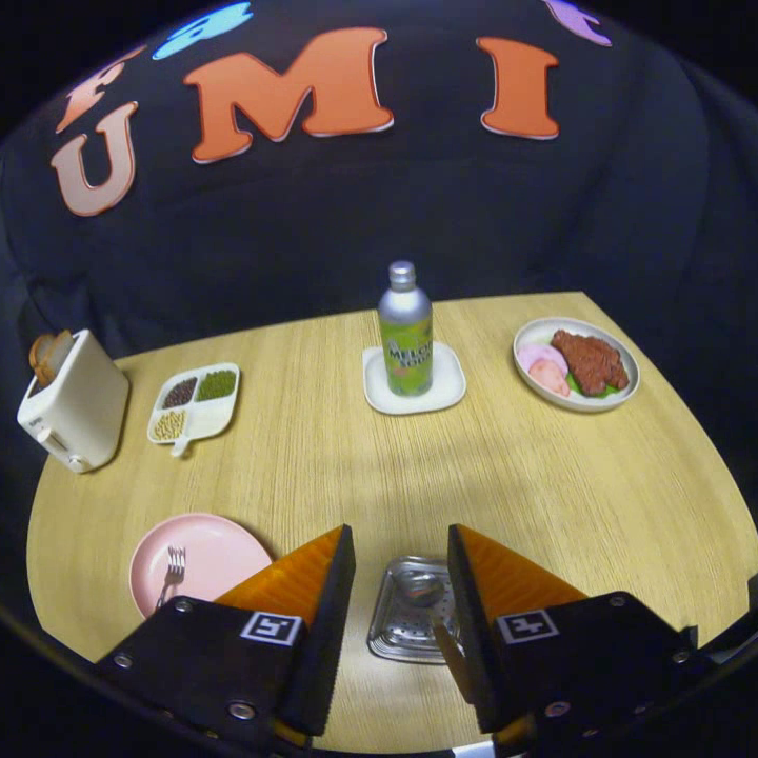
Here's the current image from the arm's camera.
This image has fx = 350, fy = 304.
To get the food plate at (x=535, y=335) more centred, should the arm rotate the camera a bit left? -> no
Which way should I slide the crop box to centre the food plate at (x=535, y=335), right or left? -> right
